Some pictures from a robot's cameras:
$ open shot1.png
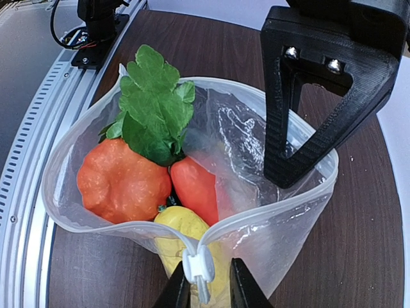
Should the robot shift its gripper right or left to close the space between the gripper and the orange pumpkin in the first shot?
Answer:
left
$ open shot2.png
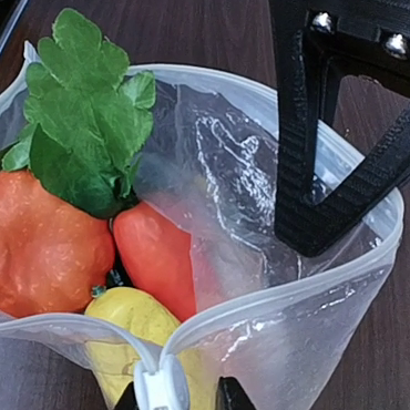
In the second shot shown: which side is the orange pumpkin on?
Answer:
left
